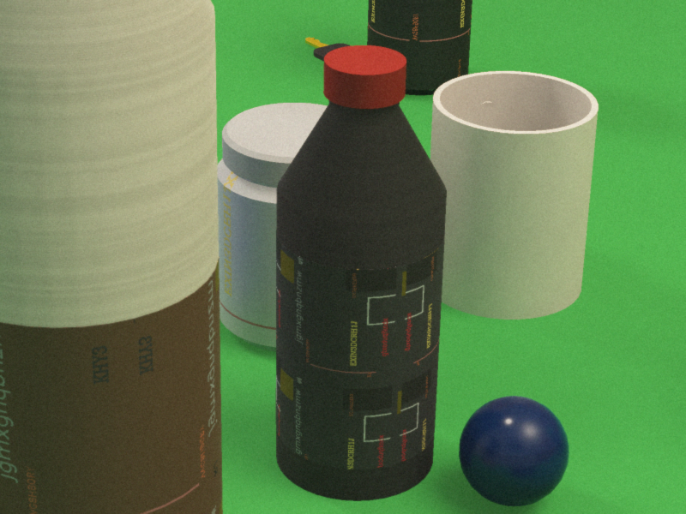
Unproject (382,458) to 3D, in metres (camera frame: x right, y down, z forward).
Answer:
(0.015, 0.078, 0.682)

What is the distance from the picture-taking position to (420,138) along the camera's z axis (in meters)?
1.01

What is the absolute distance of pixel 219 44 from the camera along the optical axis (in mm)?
1135

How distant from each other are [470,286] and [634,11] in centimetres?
45.4

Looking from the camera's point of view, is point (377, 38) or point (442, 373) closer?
point (442, 373)

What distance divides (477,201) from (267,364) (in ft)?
0.40

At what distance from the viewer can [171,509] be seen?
1.766 feet

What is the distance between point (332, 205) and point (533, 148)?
17.2 cm

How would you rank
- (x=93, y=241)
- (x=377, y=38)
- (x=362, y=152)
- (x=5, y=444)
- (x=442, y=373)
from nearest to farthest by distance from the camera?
(x=93, y=241)
(x=5, y=444)
(x=362, y=152)
(x=442, y=373)
(x=377, y=38)

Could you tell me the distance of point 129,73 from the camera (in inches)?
18.38

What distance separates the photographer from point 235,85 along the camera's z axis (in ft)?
3.52

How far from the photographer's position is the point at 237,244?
769 millimetres

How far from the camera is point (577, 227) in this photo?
0.81 meters

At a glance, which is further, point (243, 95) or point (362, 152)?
point (243, 95)

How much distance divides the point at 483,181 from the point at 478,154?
1.3 centimetres

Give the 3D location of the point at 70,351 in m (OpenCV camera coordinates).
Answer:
(-0.077, 0.027, 0.498)

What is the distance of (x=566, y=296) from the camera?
0.83m
